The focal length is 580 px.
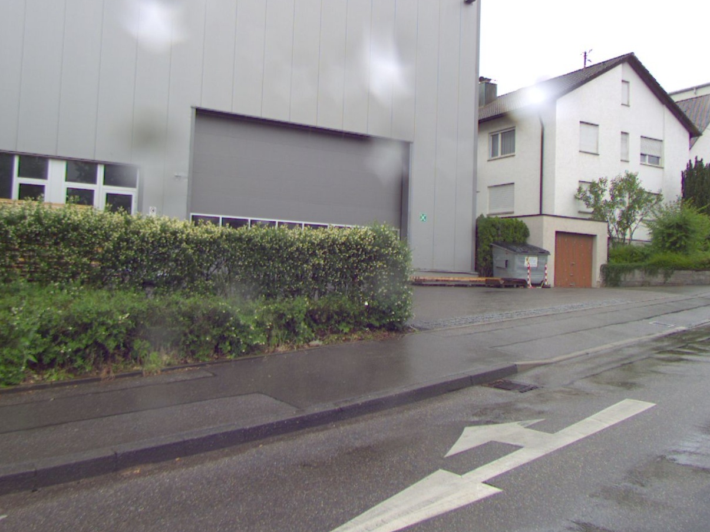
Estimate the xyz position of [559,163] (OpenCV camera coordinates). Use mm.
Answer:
(9180, -4530, 27477)

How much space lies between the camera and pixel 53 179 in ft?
49.7

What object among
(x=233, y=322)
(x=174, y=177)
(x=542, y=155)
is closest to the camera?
(x=233, y=322)

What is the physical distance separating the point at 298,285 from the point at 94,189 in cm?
997

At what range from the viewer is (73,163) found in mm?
15413

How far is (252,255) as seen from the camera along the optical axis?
8.08 metres

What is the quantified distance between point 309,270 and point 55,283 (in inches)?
134

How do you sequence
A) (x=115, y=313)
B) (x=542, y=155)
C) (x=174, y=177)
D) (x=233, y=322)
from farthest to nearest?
(x=542, y=155)
(x=174, y=177)
(x=233, y=322)
(x=115, y=313)

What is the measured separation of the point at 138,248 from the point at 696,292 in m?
17.3

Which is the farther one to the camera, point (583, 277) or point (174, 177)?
point (583, 277)

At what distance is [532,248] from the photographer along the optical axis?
72.8ft

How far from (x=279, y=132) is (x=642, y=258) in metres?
15.8

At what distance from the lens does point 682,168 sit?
1274 inches

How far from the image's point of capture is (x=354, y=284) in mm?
8934

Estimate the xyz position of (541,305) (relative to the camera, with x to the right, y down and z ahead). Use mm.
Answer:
(4218, 841, 13964)

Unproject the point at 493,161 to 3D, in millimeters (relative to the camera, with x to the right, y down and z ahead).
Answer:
(7049, -5212, 30872)

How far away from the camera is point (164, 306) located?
22.1ft

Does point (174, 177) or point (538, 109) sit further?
point (538, 109)

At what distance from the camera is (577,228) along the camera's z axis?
2432 centimetres

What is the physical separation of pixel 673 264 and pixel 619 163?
7.59 metres

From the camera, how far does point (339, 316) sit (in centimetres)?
850

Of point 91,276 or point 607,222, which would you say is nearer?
point 91,276

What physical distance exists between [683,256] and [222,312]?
71.3 ft
